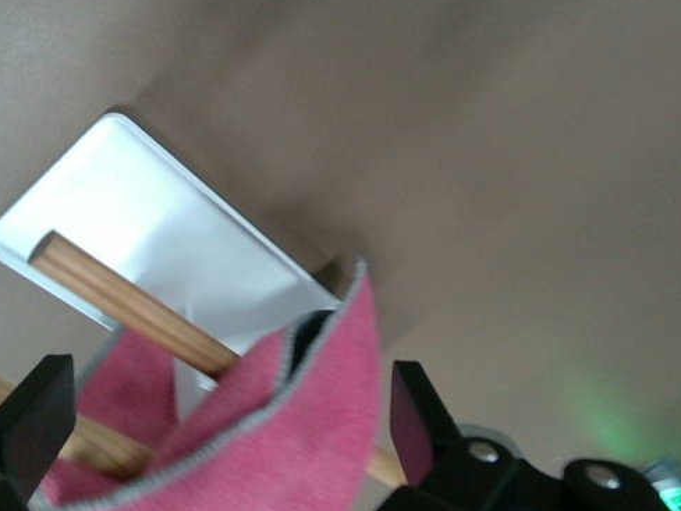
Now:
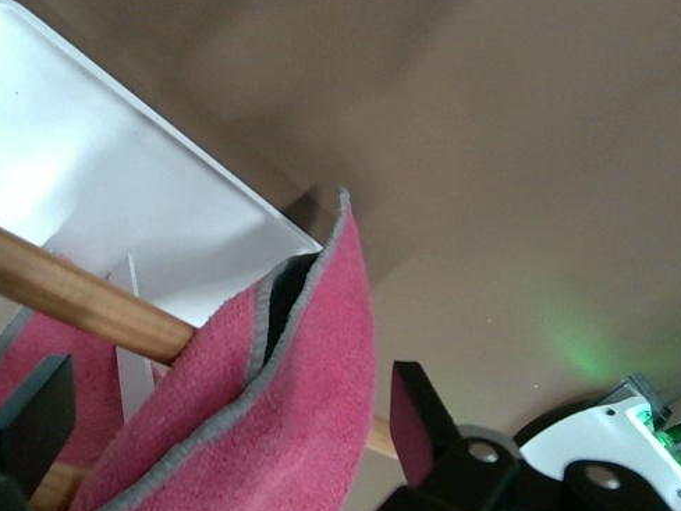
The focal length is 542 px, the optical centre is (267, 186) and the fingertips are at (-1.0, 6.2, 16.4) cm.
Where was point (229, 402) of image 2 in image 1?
[259, 407]
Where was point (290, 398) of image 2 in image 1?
[306, 414]
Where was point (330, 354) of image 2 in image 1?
[340, 387]
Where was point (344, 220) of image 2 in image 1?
[359, 284]
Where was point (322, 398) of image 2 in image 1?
[332, 421]
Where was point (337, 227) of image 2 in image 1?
[352, 289]
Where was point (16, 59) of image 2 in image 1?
[121, 154]
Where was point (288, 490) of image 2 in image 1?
[302, 491]
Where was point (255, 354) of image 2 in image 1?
[279, 376]
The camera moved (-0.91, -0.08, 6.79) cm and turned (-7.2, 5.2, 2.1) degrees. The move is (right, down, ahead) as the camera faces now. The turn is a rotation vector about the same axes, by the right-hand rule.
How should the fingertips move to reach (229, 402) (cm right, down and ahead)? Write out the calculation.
Match in image 1: (259, 407)
Lens distortion: small
With the camera's turn undone = (259, 407) rotated by (7.2, -5.2, -2.1) degrees = (218, 333)
Shift in y = 333 − 402 = -69 px
Pixels from centre = 333 − 186 = 147 px
Depth = (focal length × move down − pixels from centre × move ahead) ÷ shift = (542 × (-0.08) − 147 × 6.79) ÷ (-69) = (-43.36 − 998.13) ÷ (-69) = -1041.49 ÷ (-69) = 15.1 cm
Right of the camera = (x − centre x) × depth ÷ focal length = (229 − 267) × 15.1 ÷ 542 = -1.1 cm
Down from the camera = (y − centre y) × depth ÷ focal length = (402 − 186) × 15.1 ÷ 542 = 6.0 cm
From the fingertips = (right, down, depth) − fingertips = (-1.1, 6.0, 15.1) − (-1.0, 6.2, 16.4) = (-0.1, -0.2, -1.3) cm
Would the fingertips close on that exact spot? yes
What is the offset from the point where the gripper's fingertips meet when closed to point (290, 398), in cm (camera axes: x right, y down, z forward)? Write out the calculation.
Match in image 1: (306, 414)
Lens distortion: small
With the camera's turn undone = (306, 414) rotated by (7.2, -5.2, -2.1) degrees = (263, 336)
Shift in y = 336 − 398 = -62 px
Pixels from centre = 336 − 186 = 150 px
Depth = (focal length × move down − pixels from centre × move ahead) ÷ shift = (542 × (-0.08) − 150 × 6.79) ÷ (-62) = (-43.36 − 1018.5) ÷ (-62) = -1061.86 ÷ (-62) = 17.1 cm
Right of the camera = (x − centre x) × depth ÷ focal length = (290 − 267) × 17.1 ÷ 542 = 0.7 cm
Down from the camera = (y − centre y) × depth ÷ focal length = (398 − 186) × 17.1 ÷ 542 = 6.7 cm
From the fingertips = (right, down, depth) − fingertips = (0.7, 6.7, 17.1) − (-1.0, 6.2, 16.4) = (1.7, 0.5, 0.7) cm
Would the fingertips close on that exact spot? maybe
